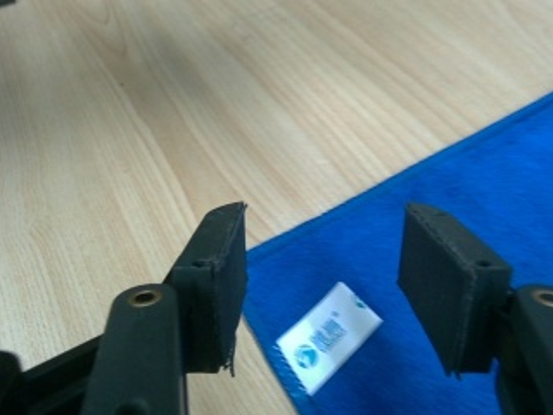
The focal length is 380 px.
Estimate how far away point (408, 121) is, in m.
0.20
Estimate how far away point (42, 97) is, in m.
0.21
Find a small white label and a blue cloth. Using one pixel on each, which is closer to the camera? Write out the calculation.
Small white label: at (317, 344), depth ≈ 13.6 cm
Blue cloth: at (546, 182), depth ≈ 17.3 cm
Depths: 13.6 < 17.3
Closer: small white label
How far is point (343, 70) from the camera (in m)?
0.22
